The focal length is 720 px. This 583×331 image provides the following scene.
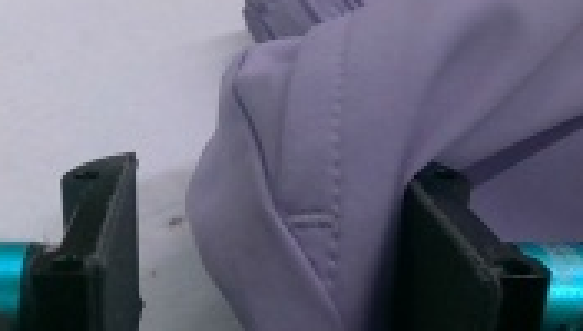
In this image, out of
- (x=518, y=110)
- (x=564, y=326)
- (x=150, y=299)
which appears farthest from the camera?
(x=150, y=299)

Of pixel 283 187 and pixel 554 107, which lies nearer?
pixel 283 187

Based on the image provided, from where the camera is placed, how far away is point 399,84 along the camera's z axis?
0.10m

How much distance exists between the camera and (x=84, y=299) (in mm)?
75

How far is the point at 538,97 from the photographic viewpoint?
0.12 meters

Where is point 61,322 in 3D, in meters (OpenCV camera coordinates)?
(-0.025, 0.017, 0.075)

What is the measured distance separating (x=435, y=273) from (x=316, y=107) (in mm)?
27

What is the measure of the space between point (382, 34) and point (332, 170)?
0.02 meters

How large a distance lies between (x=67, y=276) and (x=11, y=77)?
0.13 meters

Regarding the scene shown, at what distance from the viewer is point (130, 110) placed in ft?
0.62

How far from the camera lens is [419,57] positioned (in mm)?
103

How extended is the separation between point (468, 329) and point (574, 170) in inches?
2.33

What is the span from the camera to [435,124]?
104mm

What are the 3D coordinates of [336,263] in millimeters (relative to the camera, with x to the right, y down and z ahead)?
(5, 13, 94)

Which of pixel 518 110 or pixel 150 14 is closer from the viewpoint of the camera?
pixel 518 110

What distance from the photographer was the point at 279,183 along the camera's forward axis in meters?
0.10

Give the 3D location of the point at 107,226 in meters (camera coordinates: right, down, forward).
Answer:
(-0.022, 0.007, 0.085)

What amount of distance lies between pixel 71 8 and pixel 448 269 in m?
0.17

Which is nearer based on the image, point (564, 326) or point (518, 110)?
point (564, 326)

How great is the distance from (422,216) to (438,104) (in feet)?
0.06

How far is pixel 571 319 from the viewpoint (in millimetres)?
83

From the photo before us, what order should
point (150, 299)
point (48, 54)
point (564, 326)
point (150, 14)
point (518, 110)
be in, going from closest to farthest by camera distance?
point (564, 326) < point (518, 110) < point (150, 299) < point (48, 54) < point (150, 14)

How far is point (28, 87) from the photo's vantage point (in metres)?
0.19
